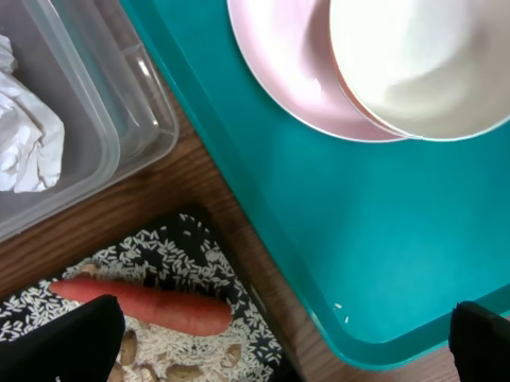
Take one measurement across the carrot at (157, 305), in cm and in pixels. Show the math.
Physical span ≈ 12.7 cm
Edge pixels: (57, 282), (228, 322)
Span in pixels = √((228 - 57)² + (322 - 282)²) = 176 px
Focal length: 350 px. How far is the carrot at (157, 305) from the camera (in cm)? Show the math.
Distance = focal length · physical span / span in pixels = 350 · 12.7 / 176 = 25.3 cm
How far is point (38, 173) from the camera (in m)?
0.211
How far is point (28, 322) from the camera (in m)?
0.272
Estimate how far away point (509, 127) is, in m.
0.246
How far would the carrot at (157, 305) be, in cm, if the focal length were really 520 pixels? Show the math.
Distance = focal length · physical span / span in pixels = 520 · 12.7 / 176 = 37.5 cm
